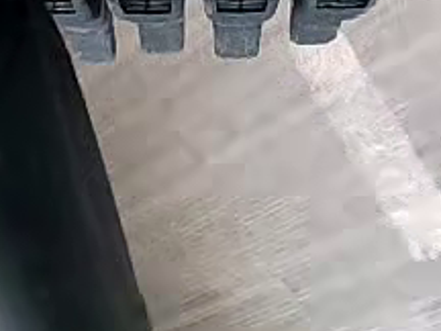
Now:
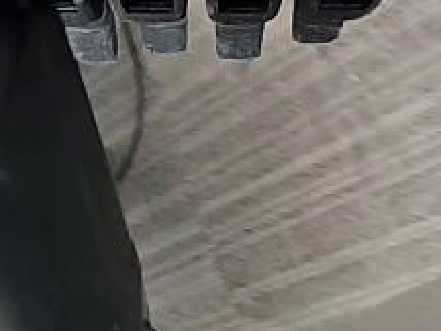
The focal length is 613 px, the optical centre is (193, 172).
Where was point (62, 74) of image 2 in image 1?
on the gripper
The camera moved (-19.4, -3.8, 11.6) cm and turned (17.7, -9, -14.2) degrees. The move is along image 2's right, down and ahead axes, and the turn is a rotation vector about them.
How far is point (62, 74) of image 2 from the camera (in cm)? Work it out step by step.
In image 1: it moves with the camera, so can't triangulate
Depth ≈ 6.2 cm
